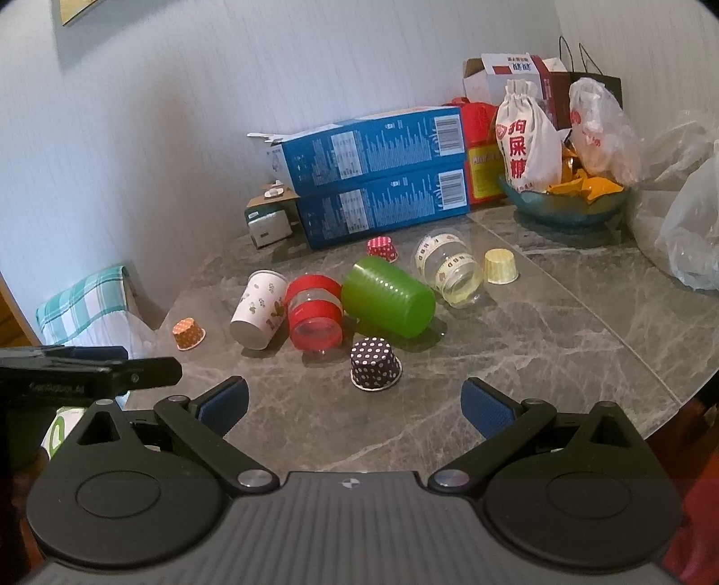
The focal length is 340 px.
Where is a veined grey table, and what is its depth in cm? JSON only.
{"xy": [562, 342], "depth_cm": 27.8}
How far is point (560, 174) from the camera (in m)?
0.43
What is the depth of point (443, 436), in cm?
23.9
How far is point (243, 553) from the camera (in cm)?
3.6
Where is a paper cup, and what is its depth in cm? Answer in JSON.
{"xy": [259, 310], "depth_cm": 37.2}
